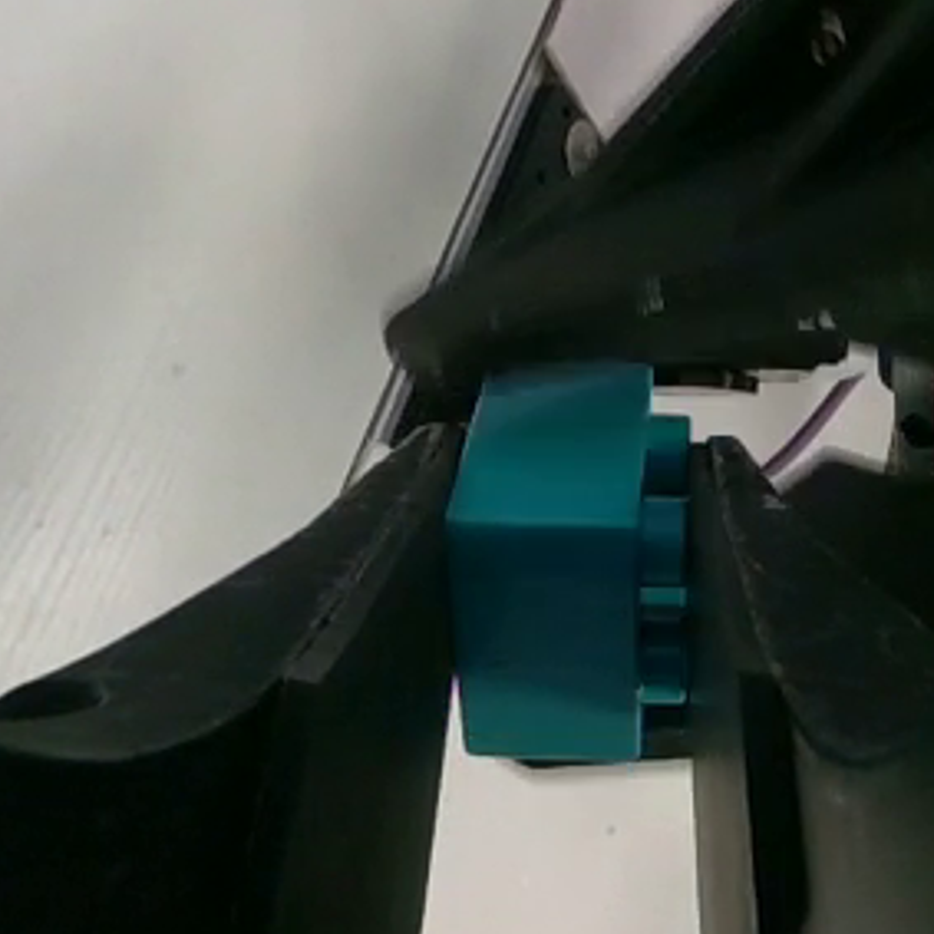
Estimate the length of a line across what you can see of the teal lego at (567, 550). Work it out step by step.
Real span ≈ 4.2 cm
Endpoints: (567, 371), (567, 764)
Span in pixels = 764 - 371 = 393 px
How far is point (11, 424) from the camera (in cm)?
35.3
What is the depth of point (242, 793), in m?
0.061
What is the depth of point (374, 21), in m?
0.491
